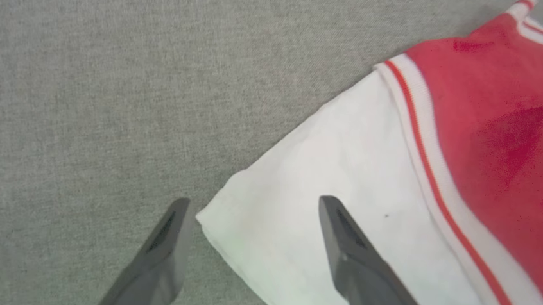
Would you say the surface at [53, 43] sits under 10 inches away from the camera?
yes
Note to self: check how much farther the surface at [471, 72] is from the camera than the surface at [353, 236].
3.3 inches
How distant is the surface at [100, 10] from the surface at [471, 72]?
7.9 inches
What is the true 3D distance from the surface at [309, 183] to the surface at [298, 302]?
2.2 inches
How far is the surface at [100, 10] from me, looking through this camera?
6.4 inches
